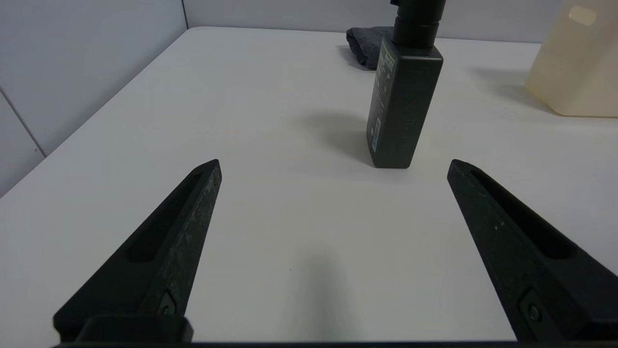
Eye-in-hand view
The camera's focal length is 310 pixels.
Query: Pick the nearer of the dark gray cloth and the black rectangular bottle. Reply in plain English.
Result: The black rectangular bottle is closest.
